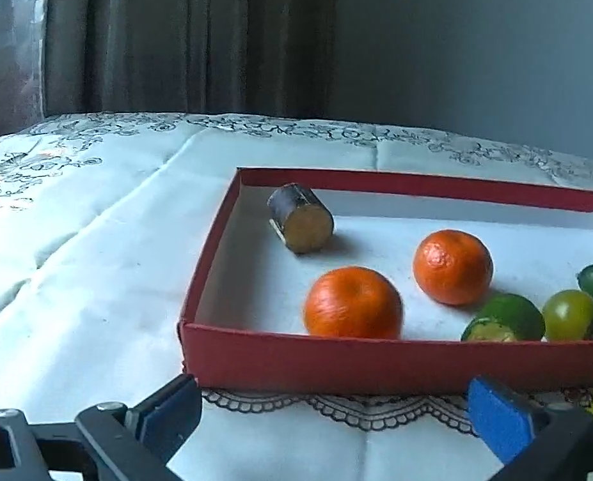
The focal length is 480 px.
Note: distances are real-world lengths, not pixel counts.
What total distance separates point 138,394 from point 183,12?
811 millimetres

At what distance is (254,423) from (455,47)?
1.150 m

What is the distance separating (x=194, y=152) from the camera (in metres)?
0.470

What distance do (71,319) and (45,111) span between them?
567 mm

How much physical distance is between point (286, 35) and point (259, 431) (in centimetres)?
114.4

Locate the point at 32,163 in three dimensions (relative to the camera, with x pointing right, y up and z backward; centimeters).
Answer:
(-28.2, 8.5, -44.9)

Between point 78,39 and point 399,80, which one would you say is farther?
point 399,80

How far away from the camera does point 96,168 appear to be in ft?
1.420

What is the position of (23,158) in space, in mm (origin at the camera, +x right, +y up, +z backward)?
(-306, 95, -466)

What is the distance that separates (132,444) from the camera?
82 millimetres

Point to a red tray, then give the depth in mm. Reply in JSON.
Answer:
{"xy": [451, 359], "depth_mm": 177}

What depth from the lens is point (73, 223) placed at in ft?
1.066

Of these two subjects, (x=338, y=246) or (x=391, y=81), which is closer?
(x=338, y=246)

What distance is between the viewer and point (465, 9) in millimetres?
1043

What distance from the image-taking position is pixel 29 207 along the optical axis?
34.7 cm

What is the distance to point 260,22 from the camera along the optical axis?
3.622ft

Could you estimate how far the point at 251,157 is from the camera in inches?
18.20

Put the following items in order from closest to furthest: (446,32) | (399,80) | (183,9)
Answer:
(183,9) < (446,32) < (399,80)
